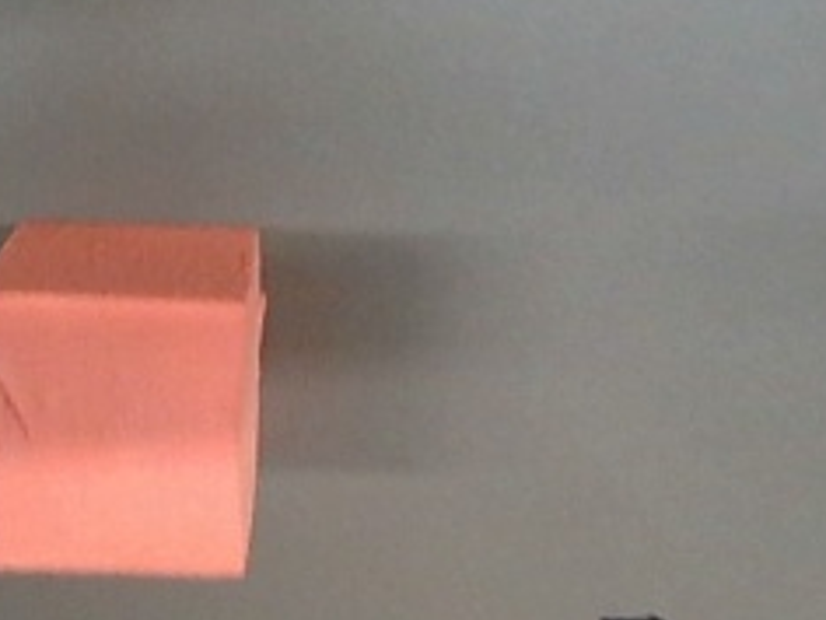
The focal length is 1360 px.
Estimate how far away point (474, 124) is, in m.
0.333
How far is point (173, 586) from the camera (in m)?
0.365
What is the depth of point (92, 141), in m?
0.336
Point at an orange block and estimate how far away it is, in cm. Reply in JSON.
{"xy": [117, 334], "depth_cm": 29.3}
